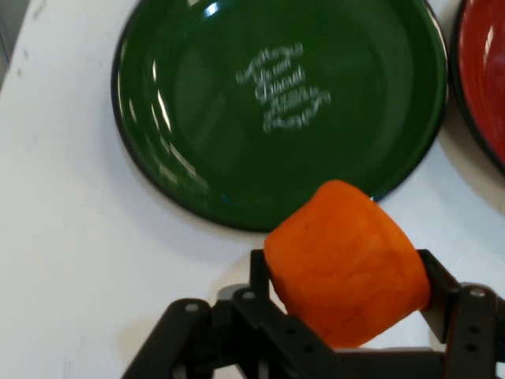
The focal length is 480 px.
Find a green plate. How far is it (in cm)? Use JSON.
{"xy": [182, 151], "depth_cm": 33.6}
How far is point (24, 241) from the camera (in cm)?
34.0
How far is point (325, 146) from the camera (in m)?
0.332
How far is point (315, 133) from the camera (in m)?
0.336
